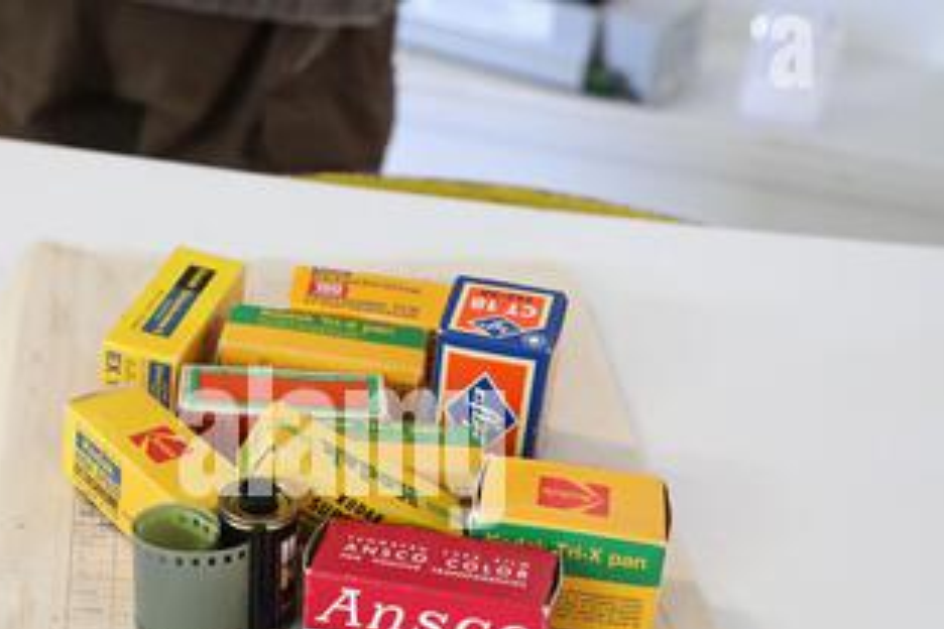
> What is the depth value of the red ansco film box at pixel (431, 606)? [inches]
Looks like 28.2 in.
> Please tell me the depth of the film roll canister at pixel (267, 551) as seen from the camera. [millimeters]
726 mm or so.
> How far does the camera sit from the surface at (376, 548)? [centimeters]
Maybe 73.3 cm.
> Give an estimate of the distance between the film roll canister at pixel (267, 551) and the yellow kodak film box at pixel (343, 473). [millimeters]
Best guess: 38 mm.
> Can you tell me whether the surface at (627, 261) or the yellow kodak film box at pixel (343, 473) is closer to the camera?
The yellow kodak film box at pixel (343, 473), by the look of it.
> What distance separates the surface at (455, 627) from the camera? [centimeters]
It's 71.7 cm away.
